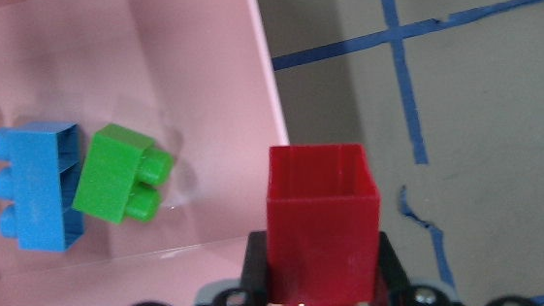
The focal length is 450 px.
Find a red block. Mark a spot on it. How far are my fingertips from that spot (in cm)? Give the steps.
Where the fingertips would meet: pixel (317, 258), depth: about 16.0 cm
Red block: pixel (321, 217), depth: about 12.5 cm
Ahead = object depth - fingertip depth = 12.5 - 16.0 = -3.5 cm
Right of the fingertips: about -0.1 cm
Down from the fingertips: about -2.4 cm
Distance = sqrt(ahead^2 + right^2 + down^2) = sqrt((-3.5)^2 + (-0.1)^2 + (-2.4)^2) = 4.2 cm
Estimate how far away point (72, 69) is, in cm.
35.3
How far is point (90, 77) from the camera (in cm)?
35.4
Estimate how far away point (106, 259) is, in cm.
37.9
